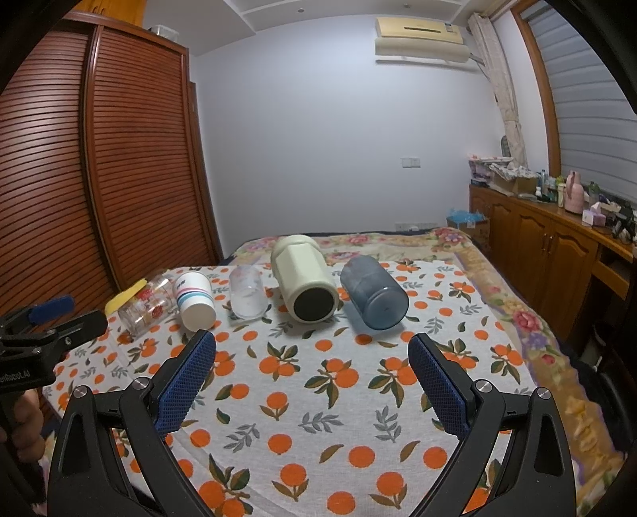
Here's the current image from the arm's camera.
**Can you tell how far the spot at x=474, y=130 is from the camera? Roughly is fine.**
~1.7 metres.

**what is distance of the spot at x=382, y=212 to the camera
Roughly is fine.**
~2.2 metres.

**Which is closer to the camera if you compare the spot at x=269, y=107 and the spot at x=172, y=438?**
The spot at x=172, y=438.

